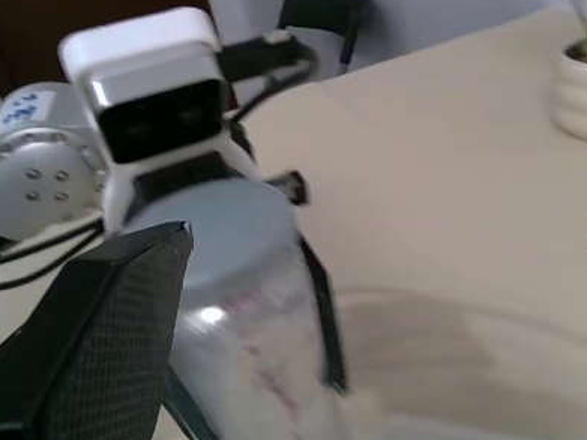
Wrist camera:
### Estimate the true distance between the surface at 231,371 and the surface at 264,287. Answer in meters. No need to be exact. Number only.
0.02

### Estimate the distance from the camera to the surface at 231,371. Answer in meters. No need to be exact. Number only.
0.15

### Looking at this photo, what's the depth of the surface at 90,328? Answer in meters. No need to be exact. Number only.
0.07

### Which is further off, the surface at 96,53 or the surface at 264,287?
surface at 96,53

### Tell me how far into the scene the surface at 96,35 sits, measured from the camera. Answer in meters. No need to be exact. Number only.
0.19

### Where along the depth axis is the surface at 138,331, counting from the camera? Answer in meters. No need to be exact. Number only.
0.08

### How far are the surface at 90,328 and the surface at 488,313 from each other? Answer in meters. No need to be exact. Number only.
0.33

